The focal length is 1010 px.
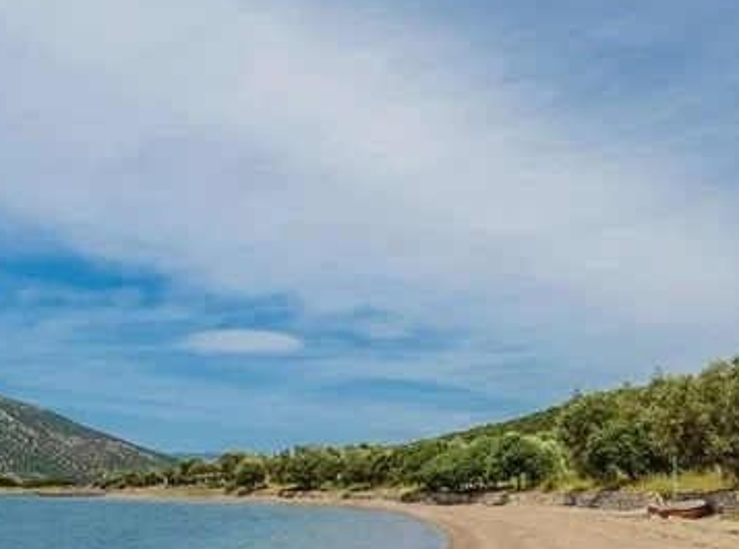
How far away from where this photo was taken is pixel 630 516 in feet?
213

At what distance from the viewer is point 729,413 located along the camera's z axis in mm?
66386

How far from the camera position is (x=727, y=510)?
57.2 metres

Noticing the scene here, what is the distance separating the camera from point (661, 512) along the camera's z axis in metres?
59.0

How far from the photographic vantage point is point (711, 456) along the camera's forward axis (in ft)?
239

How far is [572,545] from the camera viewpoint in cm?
4356
